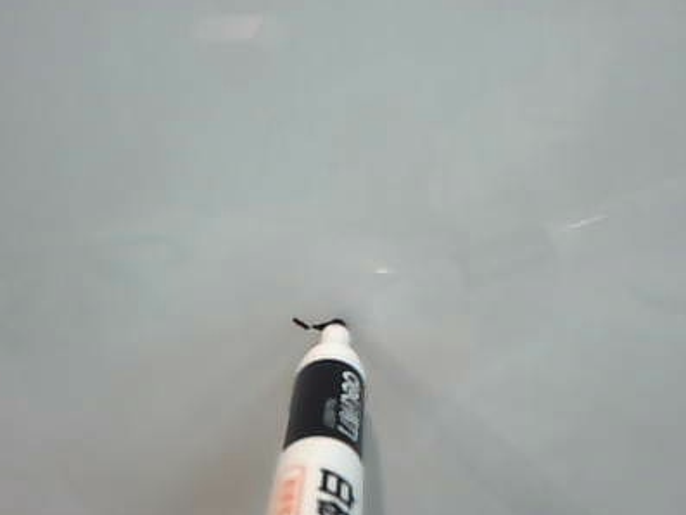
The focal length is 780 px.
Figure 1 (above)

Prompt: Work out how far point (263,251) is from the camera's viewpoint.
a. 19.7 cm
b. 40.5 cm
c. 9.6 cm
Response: a. 19.7 cm

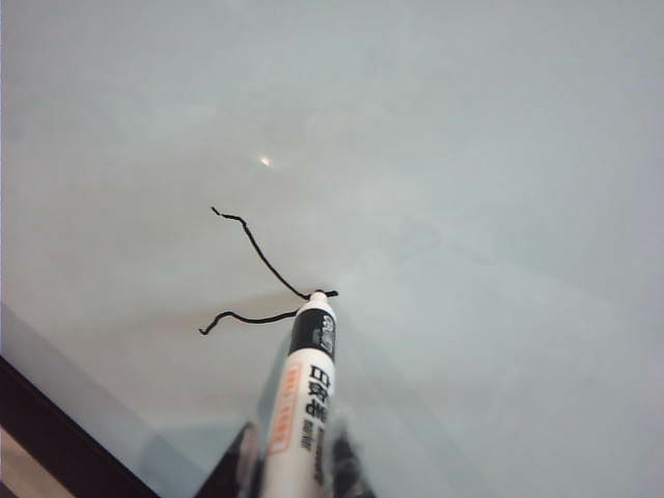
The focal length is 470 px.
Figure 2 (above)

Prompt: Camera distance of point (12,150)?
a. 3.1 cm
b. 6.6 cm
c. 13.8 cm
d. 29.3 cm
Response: d. 29.3 cm

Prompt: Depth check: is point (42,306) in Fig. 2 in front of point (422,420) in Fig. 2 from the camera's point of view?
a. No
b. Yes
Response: a. No

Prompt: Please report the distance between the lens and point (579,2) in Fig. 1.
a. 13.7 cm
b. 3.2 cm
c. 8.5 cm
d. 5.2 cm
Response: a. 13.7 cm

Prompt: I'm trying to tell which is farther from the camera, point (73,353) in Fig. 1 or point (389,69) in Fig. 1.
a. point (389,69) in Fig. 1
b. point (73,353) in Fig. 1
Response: b. point (73,353) in Fig. 1

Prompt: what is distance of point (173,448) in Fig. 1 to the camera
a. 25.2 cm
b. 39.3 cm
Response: a. 25.2 cm

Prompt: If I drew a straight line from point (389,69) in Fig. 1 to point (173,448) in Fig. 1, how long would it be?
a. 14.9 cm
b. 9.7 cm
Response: a. 14.9 cm

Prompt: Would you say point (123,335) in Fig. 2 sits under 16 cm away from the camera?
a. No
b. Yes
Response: a. No

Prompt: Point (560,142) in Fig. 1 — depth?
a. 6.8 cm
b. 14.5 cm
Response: b. 14.5 cm

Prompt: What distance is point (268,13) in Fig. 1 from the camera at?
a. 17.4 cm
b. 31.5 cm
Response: a. 17.4 cm

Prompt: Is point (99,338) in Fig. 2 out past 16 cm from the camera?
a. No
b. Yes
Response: b. Yes

